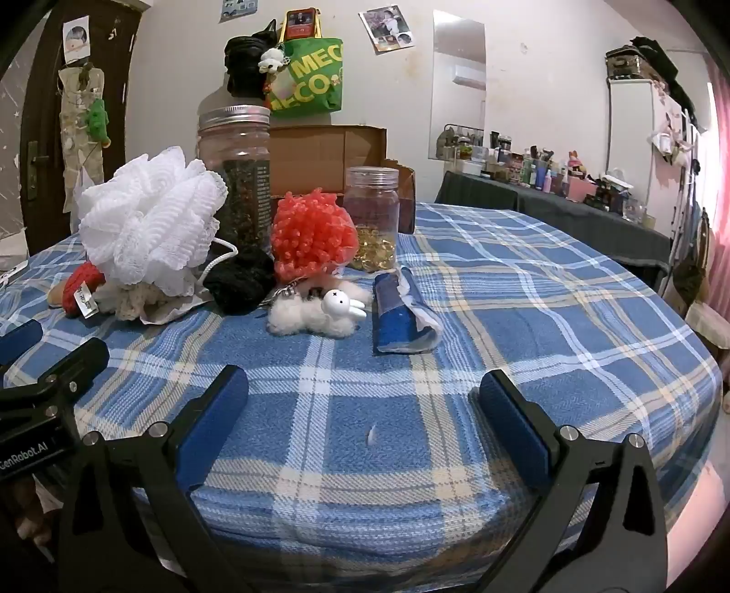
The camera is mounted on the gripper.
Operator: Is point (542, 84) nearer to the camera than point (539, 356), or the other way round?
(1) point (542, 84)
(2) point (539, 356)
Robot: (2) point (539, 356)
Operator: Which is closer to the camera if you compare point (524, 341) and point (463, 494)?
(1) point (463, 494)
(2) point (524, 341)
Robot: (1) point (463, 494)
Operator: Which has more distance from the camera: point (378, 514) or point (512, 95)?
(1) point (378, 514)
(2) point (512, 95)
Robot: (2) point (512, 95)
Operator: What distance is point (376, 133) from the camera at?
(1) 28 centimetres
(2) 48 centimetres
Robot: (2) 48 centimetres
